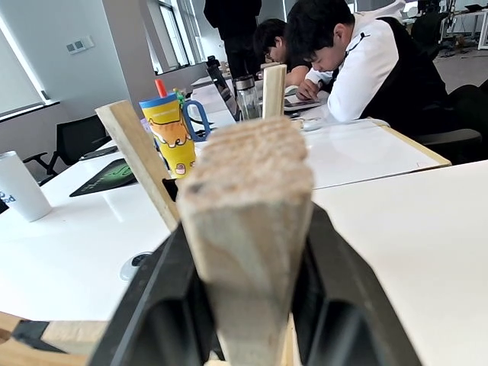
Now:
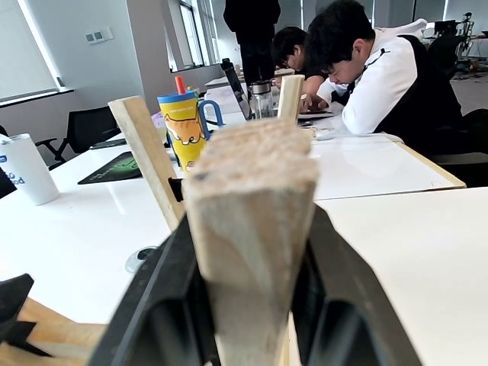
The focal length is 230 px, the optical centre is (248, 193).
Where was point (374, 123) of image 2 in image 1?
[360, 108]
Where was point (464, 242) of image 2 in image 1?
[452, 220]
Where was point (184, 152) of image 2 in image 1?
[172, 155]
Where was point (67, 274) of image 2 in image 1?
[64, 287]
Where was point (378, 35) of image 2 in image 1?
[358, 19]
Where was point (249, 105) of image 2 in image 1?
[236, 102]
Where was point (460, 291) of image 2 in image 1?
[450, 268]
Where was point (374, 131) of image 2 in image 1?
[360, 117]
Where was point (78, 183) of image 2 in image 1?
[70, 195]
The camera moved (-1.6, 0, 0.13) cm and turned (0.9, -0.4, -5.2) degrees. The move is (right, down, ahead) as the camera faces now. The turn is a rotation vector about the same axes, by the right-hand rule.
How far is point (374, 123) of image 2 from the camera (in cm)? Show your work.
Same point in image 1: (360, 108)
Lens distortion: small
With the camera's turn undone = (360, 108) rotated by (-0.9, 0.4, 5.2) degrees = (368, 122)
Disparity in x = 368 − 374 = -6 px, too small to triangulate
Depth ≈ 68.3 cm
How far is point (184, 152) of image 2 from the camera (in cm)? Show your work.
Same point in image 1: (172, 155)
Lens distortion: small
With the camera's turn undone = (172, 155) rotated by (-0.9, 0.4, 5.2) degrees = (178, 152)
Disparity in x = 178 − 184 = -6 px, too small to triangulate
Depth ≈ 56.0 cm
